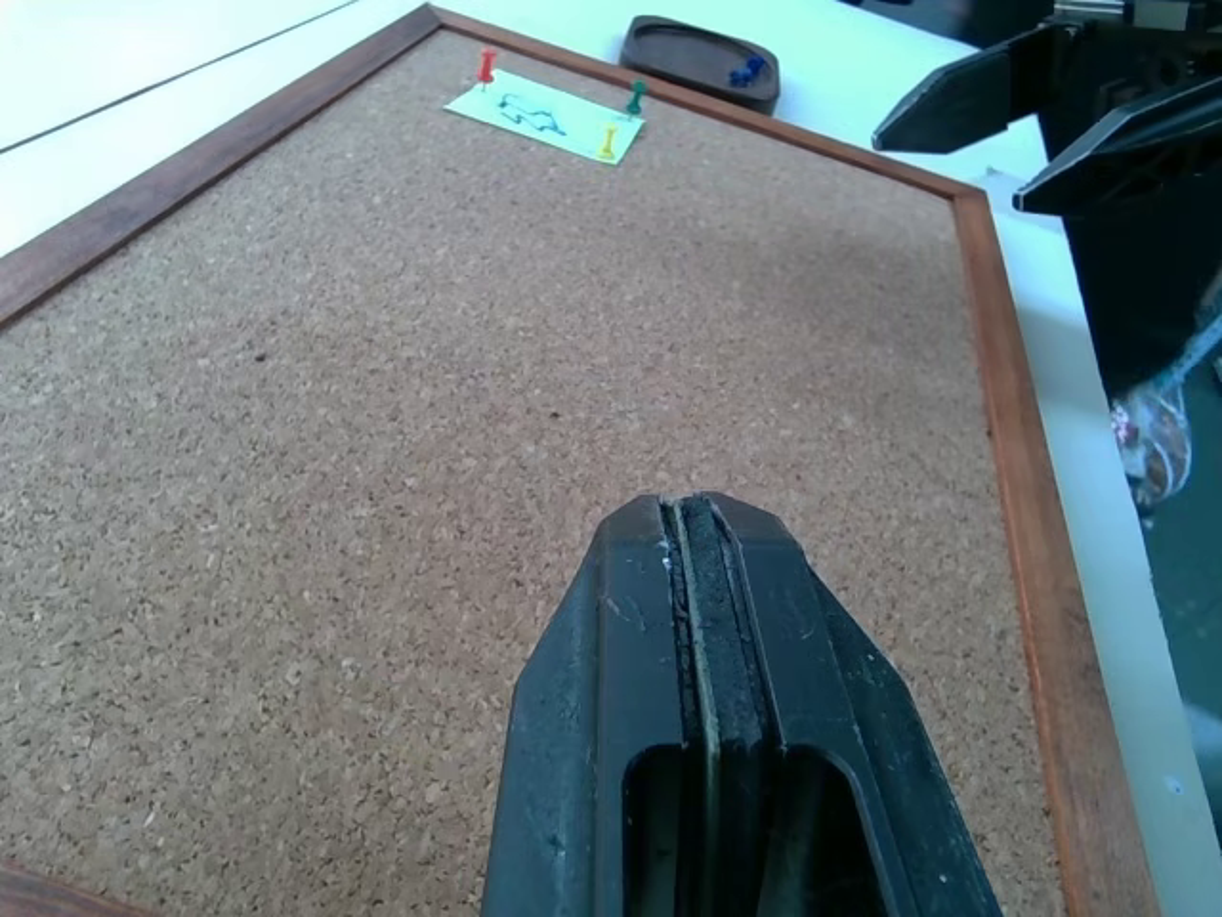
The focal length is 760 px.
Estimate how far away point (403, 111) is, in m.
0.306
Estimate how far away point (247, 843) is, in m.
0.122
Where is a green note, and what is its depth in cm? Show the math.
Pixel: (524, 106)
Opposite edges: (471, 89), (630, 143)
Span in the image = √((630 - 471)² + (143 - 89)²) = 168 px
Real span ≈ 7.4 cm
Distance = focal length × real span / span in the image = 760 × 7.4 / 168 = 33.5 cm
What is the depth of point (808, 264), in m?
0.290
